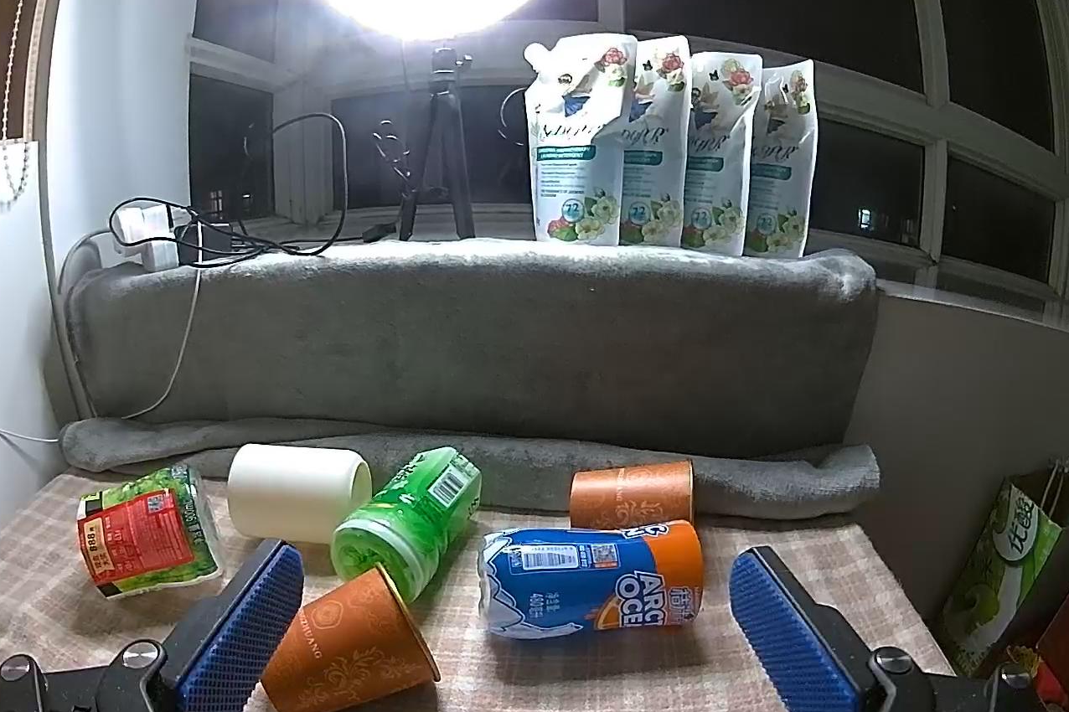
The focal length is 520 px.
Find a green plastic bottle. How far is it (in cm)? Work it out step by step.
Location: (424, 508)
Edges: (375, 496), (447, 550)
Size in pixels = √((447 − 375)² + (550 − 496)²) = 90 px
Actual size ≈ 5.7 cm
Distance from the camera = focal length × actual size / size in pixels = 520 × 5.7 / 90 = 32.9 cm
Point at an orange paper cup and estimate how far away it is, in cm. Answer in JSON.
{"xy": [353, 647], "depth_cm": 21.6}
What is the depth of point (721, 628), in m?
0.284
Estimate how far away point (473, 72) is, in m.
0.968
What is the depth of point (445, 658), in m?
0.273
